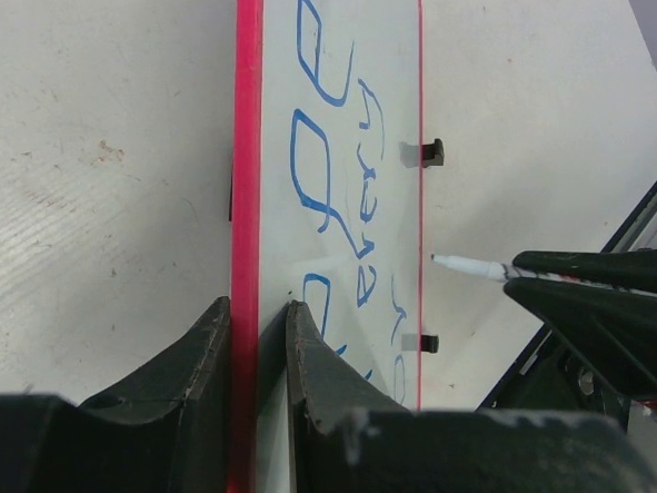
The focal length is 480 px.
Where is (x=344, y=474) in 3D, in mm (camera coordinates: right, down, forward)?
(1, 15, 31)

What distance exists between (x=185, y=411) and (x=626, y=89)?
65.9cm

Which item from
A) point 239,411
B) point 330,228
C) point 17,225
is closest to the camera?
point 239,411

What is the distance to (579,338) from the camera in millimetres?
247

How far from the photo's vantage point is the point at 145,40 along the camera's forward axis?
0.298 meters

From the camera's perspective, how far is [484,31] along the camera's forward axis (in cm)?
46.3

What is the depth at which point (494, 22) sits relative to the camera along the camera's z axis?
470 mm

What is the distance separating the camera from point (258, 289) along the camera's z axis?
124 millimetres

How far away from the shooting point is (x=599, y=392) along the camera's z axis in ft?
1.734

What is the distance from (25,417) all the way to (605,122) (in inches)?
25.03

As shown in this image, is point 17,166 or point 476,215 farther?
point 476,215

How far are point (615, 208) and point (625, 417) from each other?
0.751 feet

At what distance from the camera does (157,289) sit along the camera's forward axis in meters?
0.296

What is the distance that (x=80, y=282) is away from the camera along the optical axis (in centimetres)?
27.2

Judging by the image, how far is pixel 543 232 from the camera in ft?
1.633

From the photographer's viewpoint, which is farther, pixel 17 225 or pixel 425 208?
pixel 425 208

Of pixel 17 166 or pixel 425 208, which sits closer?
pixel 17 166

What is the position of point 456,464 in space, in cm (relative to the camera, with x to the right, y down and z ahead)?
(0.8, 1.4, 3.2)

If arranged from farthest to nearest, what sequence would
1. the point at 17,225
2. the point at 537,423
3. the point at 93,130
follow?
1. the point at 93,130
2. the point at 17,225
3. the point at 537,423

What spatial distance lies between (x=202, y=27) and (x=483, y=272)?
238mm

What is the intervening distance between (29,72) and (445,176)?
32.3 cm

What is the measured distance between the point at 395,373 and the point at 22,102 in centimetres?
26.8

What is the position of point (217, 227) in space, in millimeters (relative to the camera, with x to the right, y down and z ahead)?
(-75, -13, 319)
